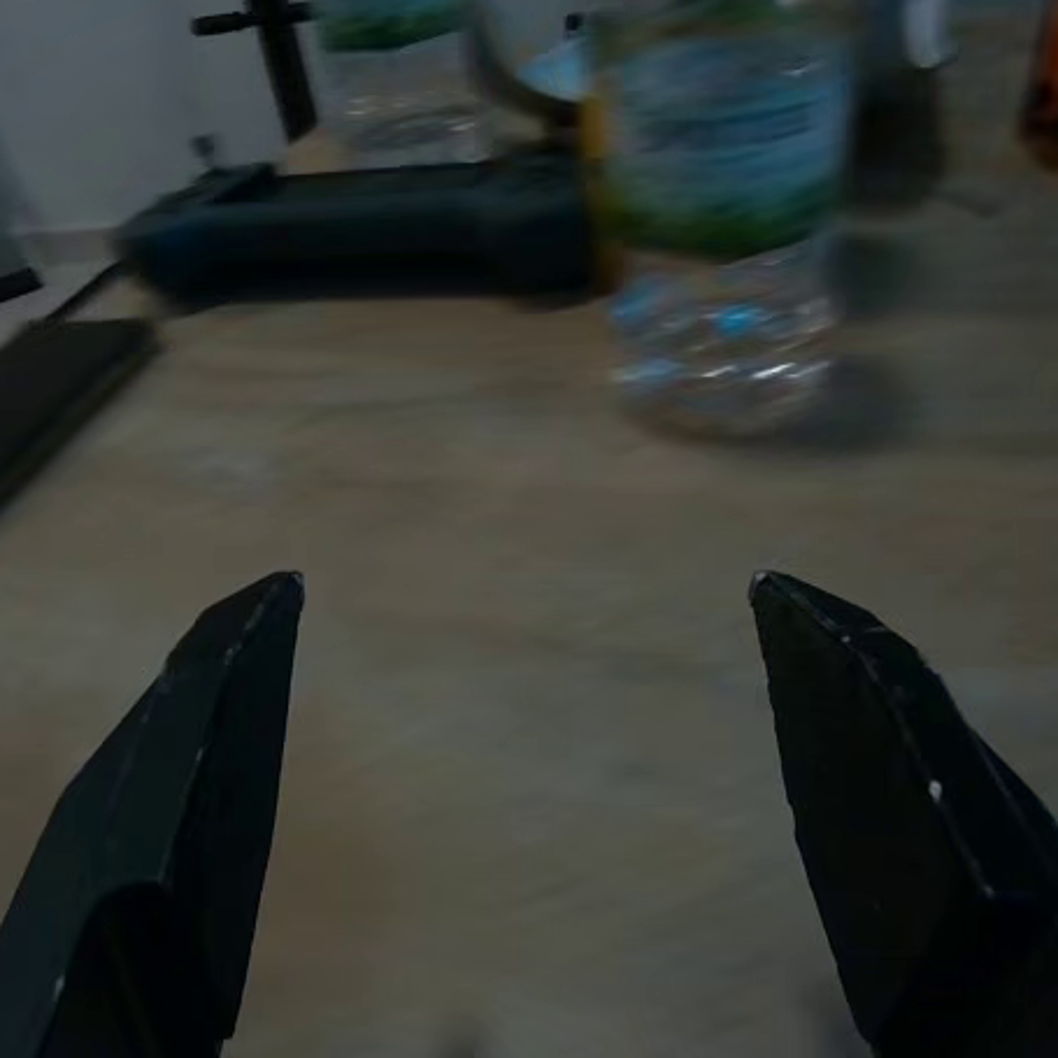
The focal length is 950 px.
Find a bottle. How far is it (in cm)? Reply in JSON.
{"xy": [719, 68], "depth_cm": 21.7}
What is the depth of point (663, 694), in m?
0.206
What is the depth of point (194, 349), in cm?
37.4
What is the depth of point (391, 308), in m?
0.376
